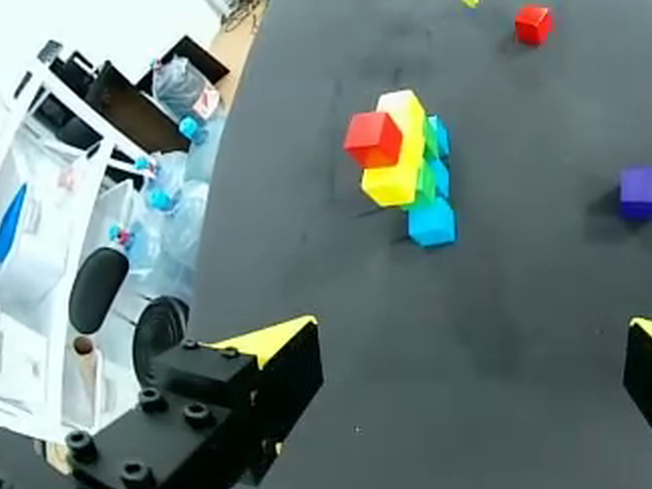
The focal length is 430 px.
Input: Range to the surface at [530, 284]? Answer in a sentence.
Output: The depth of the surface at [530, 284] is 0.301 m.
Input: How far does the surface at [282, 77] lie from the point of view of this shot? Answer in a sentence.
Output: Along the camera's viewing axis, the surface at [282, 77] is 0.615 m out.
Input: How long would a straight line from the surface at [282, 77] to the surface at [530, 284] be? Answer in a sentence.
Output: As the crow flies, the surface at [282, 77] to the surface at [530, 284] is 0.482 m.
Input: The surface at [300, 33] vs the surface at [125, 236]: is the first one farther from the camera? (Y/N)
Output: N
